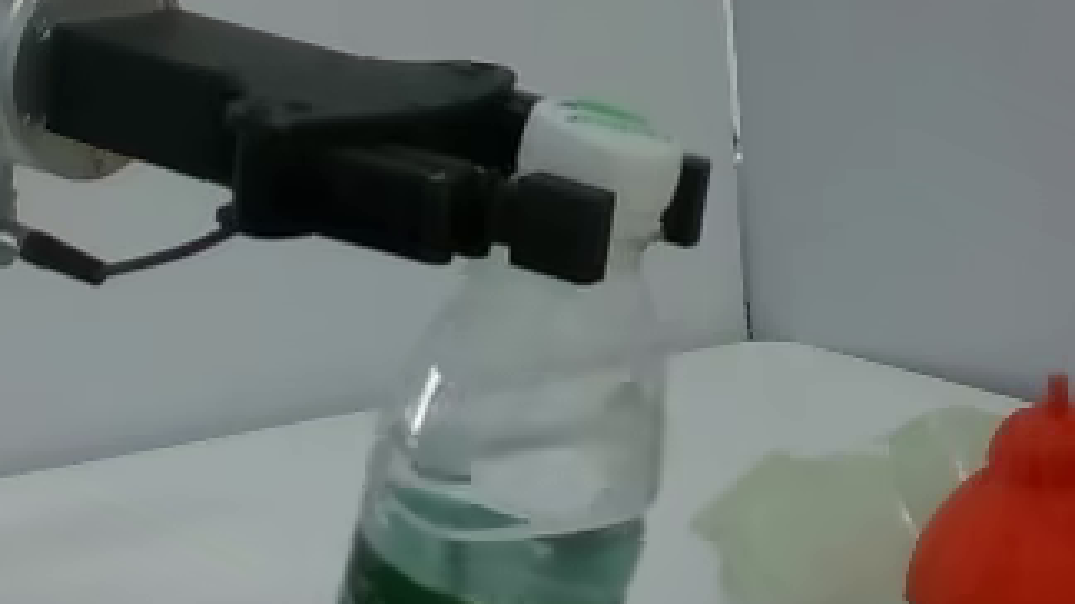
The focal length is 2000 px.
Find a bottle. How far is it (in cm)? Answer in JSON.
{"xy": [519, 446], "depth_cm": 41.4}
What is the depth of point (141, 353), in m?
0.915
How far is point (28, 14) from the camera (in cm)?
43.5
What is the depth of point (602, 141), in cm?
40.8
